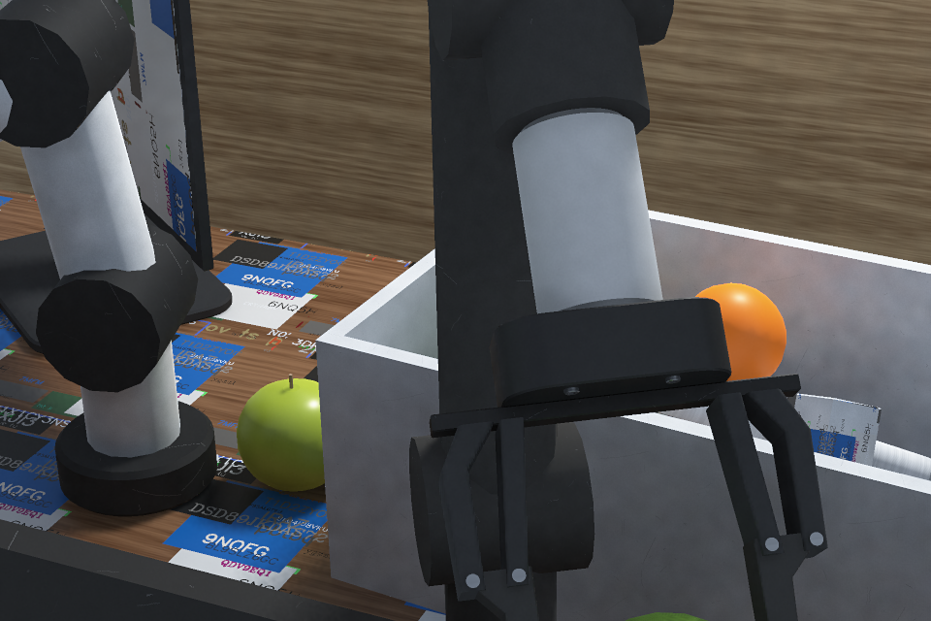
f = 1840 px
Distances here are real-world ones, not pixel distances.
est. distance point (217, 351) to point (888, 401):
0.53 m
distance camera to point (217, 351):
1.44 m
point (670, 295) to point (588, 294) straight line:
0.65 m
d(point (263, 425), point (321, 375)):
0.14 m
